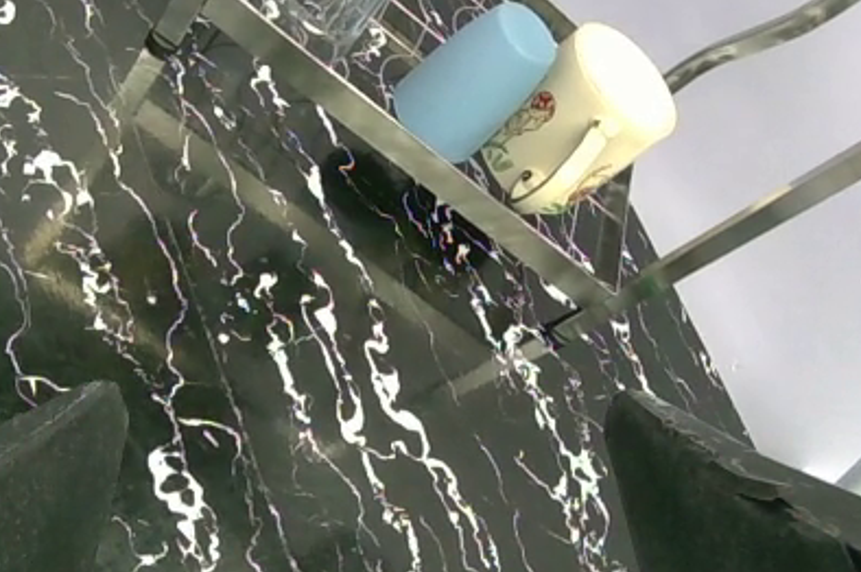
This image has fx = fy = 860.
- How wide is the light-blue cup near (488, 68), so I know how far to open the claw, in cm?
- It measures about 6.6 cm.
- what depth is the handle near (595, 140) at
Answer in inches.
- It's 23.0 in away.
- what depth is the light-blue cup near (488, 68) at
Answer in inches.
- I'd estimate 22.4 in.
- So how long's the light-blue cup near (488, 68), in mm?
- I'd guess 114 mm.
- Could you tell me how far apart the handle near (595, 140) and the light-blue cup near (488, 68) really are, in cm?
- My estimate is 8.9 cm.
